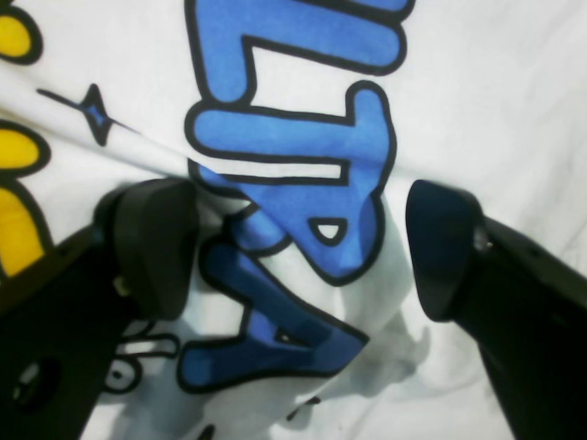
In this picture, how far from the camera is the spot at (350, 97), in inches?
It's roughly 4.8 in from the lens.
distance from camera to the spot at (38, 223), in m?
Estimated at 0.094 m.
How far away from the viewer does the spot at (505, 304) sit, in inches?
2.5 in or so.
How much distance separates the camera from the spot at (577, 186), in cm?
Looks like 14.0 cm.
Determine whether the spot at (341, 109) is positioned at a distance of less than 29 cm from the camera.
Yes
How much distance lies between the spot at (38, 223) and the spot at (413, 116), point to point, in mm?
approx 126 mm
